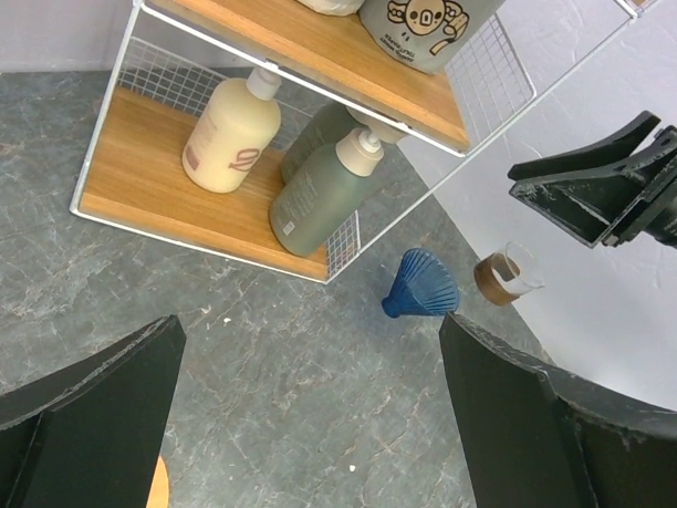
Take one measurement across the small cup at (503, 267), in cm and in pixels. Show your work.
True size: about 7.0 cm
Endpoints: (496, 251), (518, 296)
Apparent size = sqrt((518 - 496)^2 + (296 - 251)^2) = 50 px
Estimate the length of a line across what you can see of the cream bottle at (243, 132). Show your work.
True size: about 7.4 cm
Endpoints: (204, 112), (267, 145)
Apparent size = sqrt((267 - 204)^2 + (145 - 112)^2) = 71 px
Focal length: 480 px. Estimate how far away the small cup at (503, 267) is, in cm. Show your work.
Depth = focal length * true size / apparent size = 480 * 7.0 / 50 = 67.2 cm
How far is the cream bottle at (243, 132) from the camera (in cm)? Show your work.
Depth = focal length * true size / apparent size = 480 * 7.4 / 71 = 50.0 cm
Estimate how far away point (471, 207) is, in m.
0.863
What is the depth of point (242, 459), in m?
0.444
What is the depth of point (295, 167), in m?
0.600
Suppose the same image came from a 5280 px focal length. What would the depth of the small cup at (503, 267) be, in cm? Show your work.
Depth = focal length * true size / apparent size = 5280 * 7.0 / 50 = 739.2 cm
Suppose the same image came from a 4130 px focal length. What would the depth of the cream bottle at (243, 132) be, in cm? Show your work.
Depth = focal length * true size / apparent size = 4130 * 7.4 / 71 = 430.5 cm
